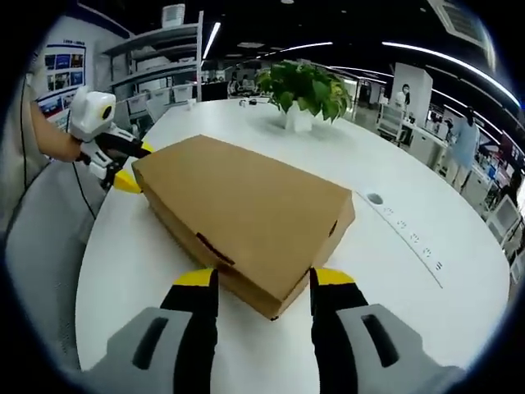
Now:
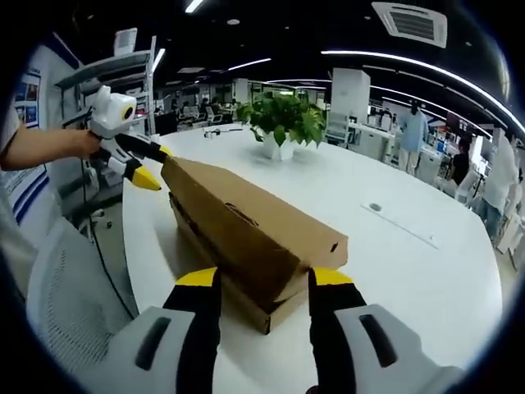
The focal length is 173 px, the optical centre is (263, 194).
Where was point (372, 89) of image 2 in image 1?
[433, 93]
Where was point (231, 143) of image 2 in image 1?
[260, 112]
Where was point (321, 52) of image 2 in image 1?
[383, 42]
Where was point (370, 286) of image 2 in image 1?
hidden
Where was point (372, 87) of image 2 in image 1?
[434, 91]
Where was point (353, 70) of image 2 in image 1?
[416, 68]
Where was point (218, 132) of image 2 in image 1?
[254, 102]
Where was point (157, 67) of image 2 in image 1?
[215, 39]
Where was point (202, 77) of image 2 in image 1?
[262, 53]
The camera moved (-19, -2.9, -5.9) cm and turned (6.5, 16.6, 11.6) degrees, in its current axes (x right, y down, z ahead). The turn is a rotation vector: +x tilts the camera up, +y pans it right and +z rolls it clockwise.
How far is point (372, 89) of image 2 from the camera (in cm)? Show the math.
Match in image 1: (433, 93)
Lens distortion: too large to triangulate
Depth ≈ 448.8 cm
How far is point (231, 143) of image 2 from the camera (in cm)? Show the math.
Match in image 1: (260, 112)
Lens distortion: too large to triangulate
Depth ≈ 99.3 cm
